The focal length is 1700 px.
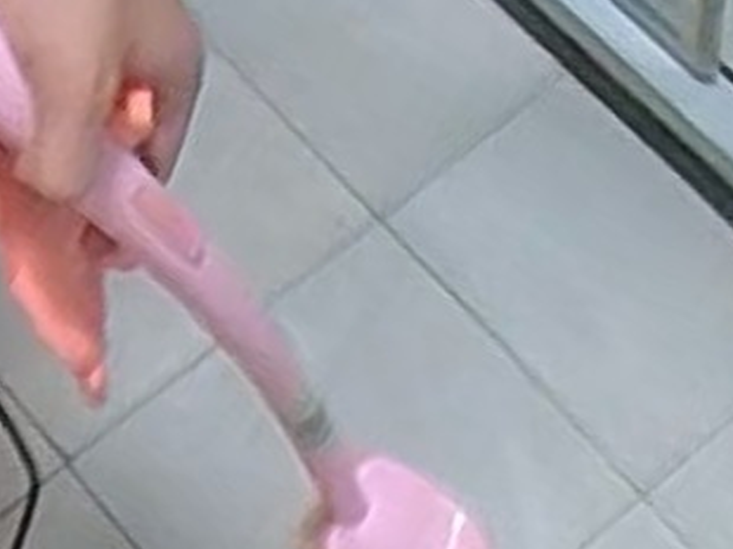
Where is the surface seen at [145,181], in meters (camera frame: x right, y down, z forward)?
(-0.064, -0.027, 0.499)

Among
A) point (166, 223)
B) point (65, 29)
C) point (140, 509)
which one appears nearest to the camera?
point (65, 29)

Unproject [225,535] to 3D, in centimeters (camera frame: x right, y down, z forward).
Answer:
(-10.2, 19.1, 124.6)

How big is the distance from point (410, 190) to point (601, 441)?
10.09 inches

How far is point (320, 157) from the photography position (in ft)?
4.514

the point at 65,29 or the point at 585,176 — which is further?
the point at 585,176

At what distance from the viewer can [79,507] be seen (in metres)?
1.256

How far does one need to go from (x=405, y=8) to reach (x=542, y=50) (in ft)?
0.424

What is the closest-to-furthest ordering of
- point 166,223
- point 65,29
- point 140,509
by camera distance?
1. point 65,29
2. point 166,223
3. point 140,509

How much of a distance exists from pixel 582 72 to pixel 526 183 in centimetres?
9.9

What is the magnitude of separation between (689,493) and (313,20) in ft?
1.665

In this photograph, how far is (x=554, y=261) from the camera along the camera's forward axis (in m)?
1.295

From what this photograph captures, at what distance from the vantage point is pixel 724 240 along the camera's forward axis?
49.88 inches

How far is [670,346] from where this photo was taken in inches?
49.33

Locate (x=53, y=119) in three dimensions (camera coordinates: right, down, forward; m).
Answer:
(-0.083, -0.041, 0.457)

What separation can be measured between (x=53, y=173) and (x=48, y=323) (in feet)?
0.308

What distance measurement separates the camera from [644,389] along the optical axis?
49.04 inches

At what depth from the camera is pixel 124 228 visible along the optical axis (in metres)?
0.504

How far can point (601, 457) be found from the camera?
1.235 meters

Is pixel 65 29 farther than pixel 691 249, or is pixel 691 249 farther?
pixel 691 249

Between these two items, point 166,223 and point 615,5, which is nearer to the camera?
point 166,223

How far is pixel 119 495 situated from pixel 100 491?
0.047ft

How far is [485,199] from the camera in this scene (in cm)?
132.9
